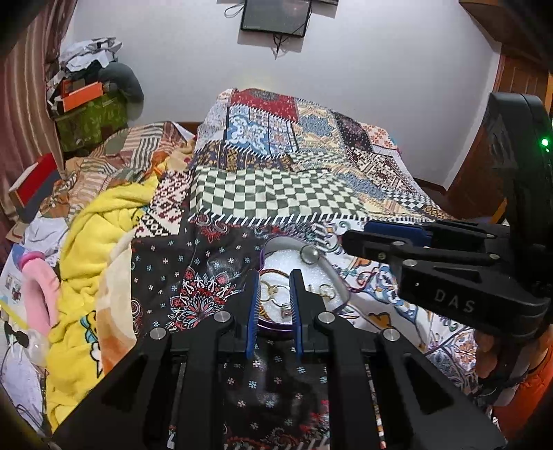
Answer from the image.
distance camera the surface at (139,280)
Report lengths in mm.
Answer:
201 mm
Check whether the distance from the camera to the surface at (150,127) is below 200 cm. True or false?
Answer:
True
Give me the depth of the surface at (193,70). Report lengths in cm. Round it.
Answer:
108 cm
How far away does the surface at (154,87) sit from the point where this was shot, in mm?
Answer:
1101 mm
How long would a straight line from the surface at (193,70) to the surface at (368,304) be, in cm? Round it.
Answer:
157 cm
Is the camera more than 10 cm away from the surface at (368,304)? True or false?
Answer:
True
